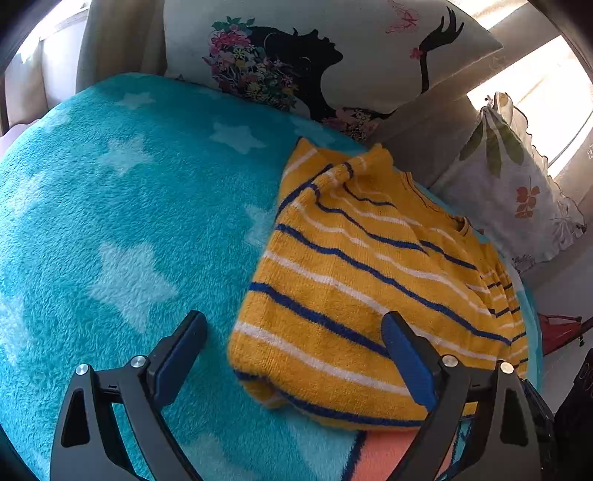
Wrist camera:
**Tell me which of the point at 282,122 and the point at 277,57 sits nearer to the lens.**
The point at 277,57.

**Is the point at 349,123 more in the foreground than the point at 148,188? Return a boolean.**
False

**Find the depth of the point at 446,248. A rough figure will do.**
184 mm.

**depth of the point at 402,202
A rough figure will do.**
233 mm.

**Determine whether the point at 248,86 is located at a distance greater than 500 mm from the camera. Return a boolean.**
False

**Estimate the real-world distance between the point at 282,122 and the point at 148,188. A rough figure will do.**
181 mm.

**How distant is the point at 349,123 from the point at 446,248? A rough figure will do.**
198 mm.

